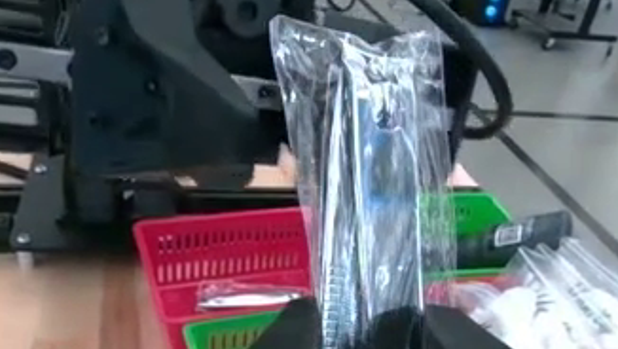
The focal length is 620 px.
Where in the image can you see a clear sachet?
(364, 160)

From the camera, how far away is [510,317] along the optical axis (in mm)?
394

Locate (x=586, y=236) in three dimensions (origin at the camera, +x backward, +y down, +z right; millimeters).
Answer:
(-2437, 248, 1112)

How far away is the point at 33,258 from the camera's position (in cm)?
48.0

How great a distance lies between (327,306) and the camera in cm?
10.0

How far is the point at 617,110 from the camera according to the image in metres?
3.800

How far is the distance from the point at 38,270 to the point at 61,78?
335mm

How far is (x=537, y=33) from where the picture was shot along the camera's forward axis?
5.027 metres

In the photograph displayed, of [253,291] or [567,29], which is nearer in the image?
[253,291]

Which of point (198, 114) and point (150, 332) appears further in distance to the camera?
point (150, 332)

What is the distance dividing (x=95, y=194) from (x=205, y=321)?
181mm

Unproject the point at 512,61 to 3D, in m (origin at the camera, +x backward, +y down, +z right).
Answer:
(-4.419, -0.795, 1.447)

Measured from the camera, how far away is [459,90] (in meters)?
0.245

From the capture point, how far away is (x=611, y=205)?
2.709 meters

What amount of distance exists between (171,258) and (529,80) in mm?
3992

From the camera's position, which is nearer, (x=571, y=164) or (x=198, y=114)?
(x=198, y=114)

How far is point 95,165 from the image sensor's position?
182 mm

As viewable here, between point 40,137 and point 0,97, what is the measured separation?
0.017 m
